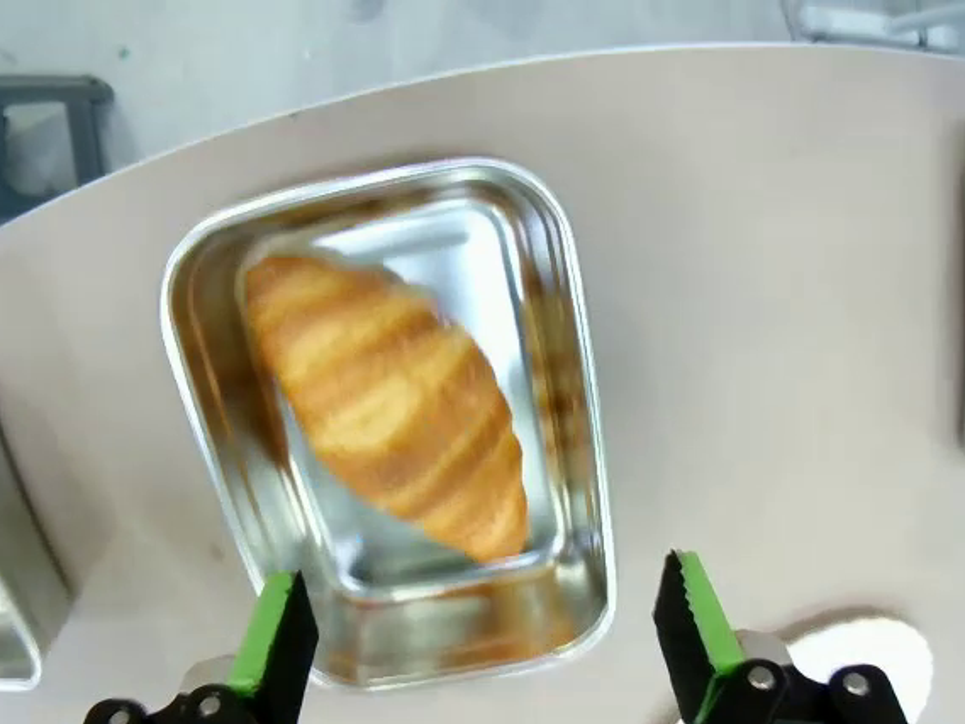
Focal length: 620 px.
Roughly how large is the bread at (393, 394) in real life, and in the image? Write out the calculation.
Real size: about 12.9 cm
Opposite edges: (317, 258), (487, 560)
Size in the image = sqrt((487 - 317)^2 + (560 - 258)^2) = 347 px
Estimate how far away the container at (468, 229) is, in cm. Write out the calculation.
Real size: about 12.9 cm
Opposite edges: (205, 460), (595, 395)
Size in the image = sqrt((595 - 205)^2 + (460 - 395)^2) = 395 px
Depth = focal length * real size / size in the image = 620 * 12.9 / 395 = 20.2 cm
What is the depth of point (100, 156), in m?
1.020
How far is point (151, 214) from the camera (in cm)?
21.9
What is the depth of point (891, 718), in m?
0.075
